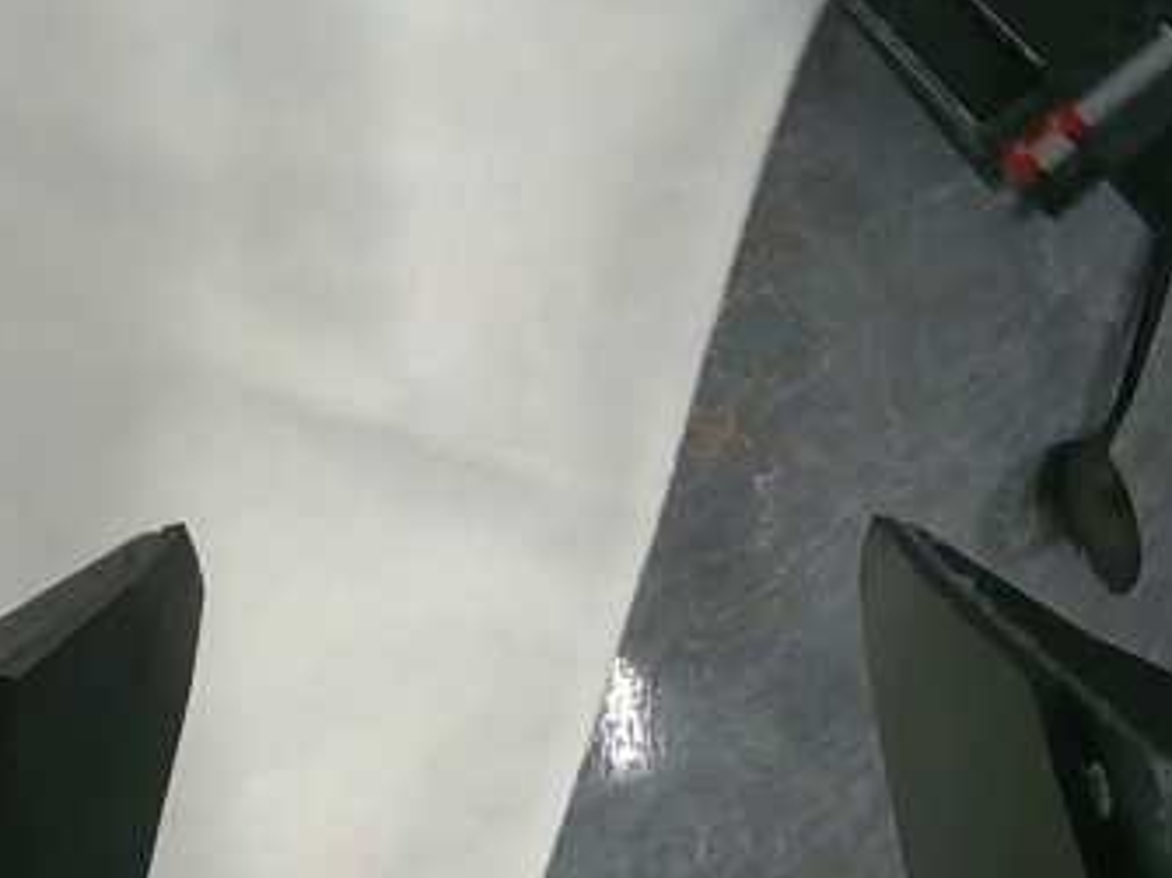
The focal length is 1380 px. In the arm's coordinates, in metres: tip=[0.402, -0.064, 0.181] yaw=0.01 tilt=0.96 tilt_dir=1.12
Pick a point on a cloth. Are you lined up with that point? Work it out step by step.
Cloth: pixel (82, 47)
Going straight down, the gripper lands at: (108, 431)
Gap right in the image: about -0.005 m
Gap up in the image: about 0.080 m
Image right, in the arm's axes = (cos(yaw), sin(yaw)) = (cos(0.01), sin(0.01)) = (1.000, 0.010)
Image up, in the arm's axes = (-sin(yaw), cos(yaw)) = (-0.010, 1.000)
Move = gap right * image right + gap up * image up = -0.005 * (1.000, 0.010) + 0.080 * (-0.010, 1.000) = (-0.006, 0.080) m
New position = tip + move = (0.402, -0.064) + (-0.006, 0.080) = (0.396, 0.016) m
Distance to move = sqrt((-0.006)^2 + 0.080^2) = 0.080 m
Lined up (within 0.02 m)? 0.080 >= 0.02, so no
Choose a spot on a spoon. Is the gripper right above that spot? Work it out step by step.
Spoon: pixel (1086, 491)
Going straight down, the gripper lands at: (108, 431)
Gap right in the image: about 0.329 m
Gap up in the image: about -0.038 m
Image right, in the arm's axes = (cos(yaw), sin(yaw)) = (cos(0.01), sin(0.01)) = (1.000, 0.010)
Image up, in the arm's axes = (-sin(yaw), cos(yaw)) = (-0.010, 1.000)
Move = gap right * image right + gap up * image up = 0.329 * (1.000, 0.010) + (-0.038) * (-0.010, 1.000) = (0.329, -0.035) m
New position = tip + move = (0.402, -0.064) + (0.329, -0.035) = (0.731, -0.099) m
Distance to move = sqrt(0.329^2 + (-0.035)^2) = 0.331 m
Lined up (within 0.02 m)? 0.331 >= 0.02, so no
